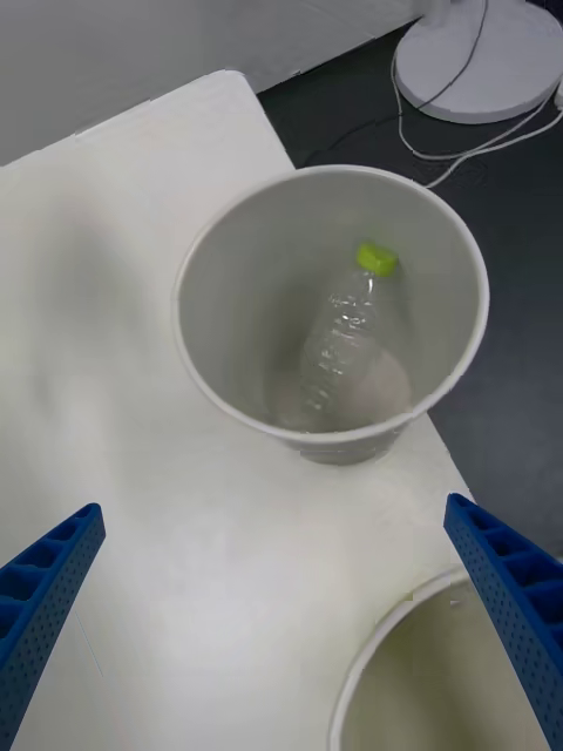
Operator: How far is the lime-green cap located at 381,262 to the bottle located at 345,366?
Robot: 5.6 inches.
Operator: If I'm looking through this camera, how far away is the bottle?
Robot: 19.4 inches.
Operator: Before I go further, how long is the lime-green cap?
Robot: 1.4 inches.
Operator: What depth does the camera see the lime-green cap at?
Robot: 14.8 inches.
